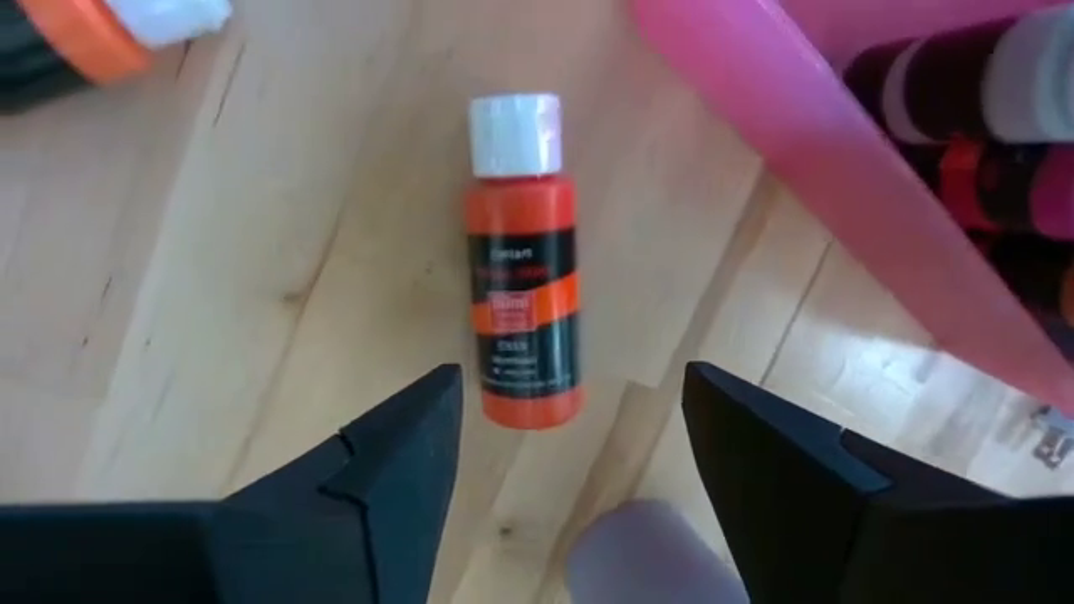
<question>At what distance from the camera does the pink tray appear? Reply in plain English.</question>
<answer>Measured from the camera, the pink tray is 138 mm away.</answer>
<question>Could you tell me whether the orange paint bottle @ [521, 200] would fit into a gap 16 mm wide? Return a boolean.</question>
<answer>false</answer>
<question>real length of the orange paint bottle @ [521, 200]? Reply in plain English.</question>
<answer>At full length, the orange paint bottle @ [521, 200] measures close to 98 mm.</answer>
